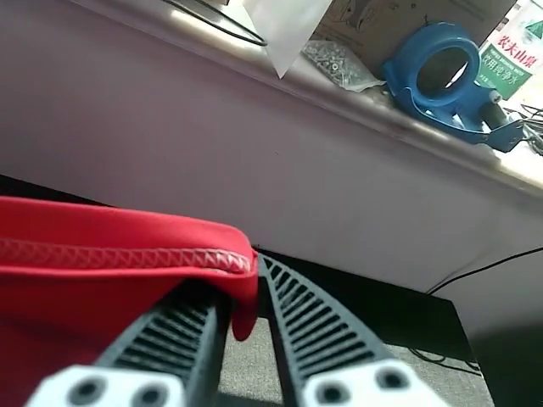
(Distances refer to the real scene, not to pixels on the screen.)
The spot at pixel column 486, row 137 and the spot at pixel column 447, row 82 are 2.8 in apart.
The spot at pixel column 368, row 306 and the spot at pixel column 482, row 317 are 11.0 in apart.
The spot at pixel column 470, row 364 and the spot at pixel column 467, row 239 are 7.0 in apart.
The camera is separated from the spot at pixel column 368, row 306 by 22.0 in.
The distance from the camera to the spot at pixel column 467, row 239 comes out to 21.8 in.
